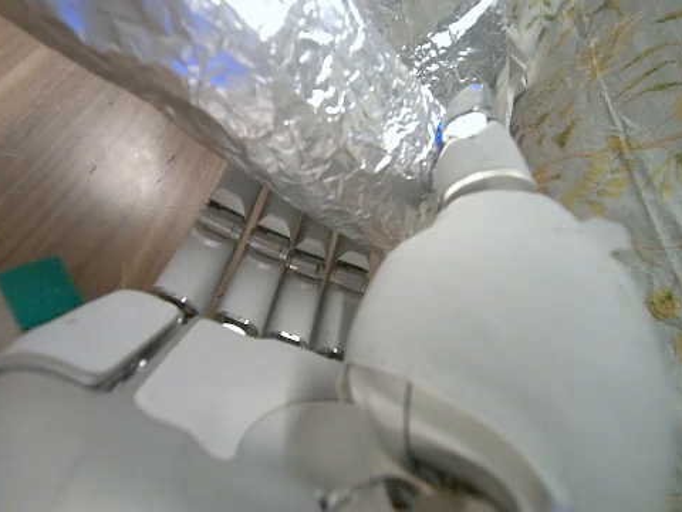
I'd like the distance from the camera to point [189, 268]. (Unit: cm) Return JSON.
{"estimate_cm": 9.4}
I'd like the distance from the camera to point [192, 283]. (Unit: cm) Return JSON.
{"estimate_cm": 9.2}
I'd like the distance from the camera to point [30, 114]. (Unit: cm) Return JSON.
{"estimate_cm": 17.2}
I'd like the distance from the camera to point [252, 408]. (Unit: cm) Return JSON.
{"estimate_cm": 5.7}
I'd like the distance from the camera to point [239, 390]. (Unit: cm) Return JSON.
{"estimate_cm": 6.0}
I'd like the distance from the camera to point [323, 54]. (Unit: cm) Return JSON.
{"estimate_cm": 8.7}
